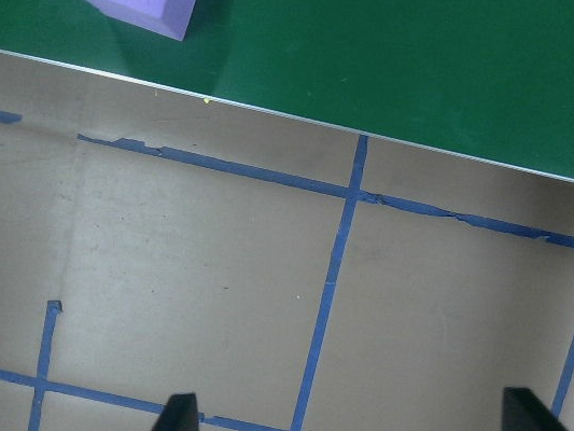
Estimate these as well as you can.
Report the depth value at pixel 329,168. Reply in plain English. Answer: The estimated depth of pixel 329,168 from the camera is 0.447 meters.
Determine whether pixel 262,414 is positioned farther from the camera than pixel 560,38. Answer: Yes.
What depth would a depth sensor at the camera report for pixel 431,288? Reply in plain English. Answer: The z-distance from the camera to pixel 431,288 is 0.456 meters.
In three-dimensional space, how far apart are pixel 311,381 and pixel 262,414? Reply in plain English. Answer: A string stretched from pixel 311,381 to pixel 262,414 would measure 0.058 meters.
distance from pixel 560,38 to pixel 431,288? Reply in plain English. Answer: From pixel 560,38 to pixel 431,288 it is 0.231 meters.
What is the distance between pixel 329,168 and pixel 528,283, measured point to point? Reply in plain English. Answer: The 3D distance between pixel 329,168 and pixel 528,283 comes to 0.214 meters.
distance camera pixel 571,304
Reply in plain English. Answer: From the lens, pixel 571,304 is about 0.451 meters away.
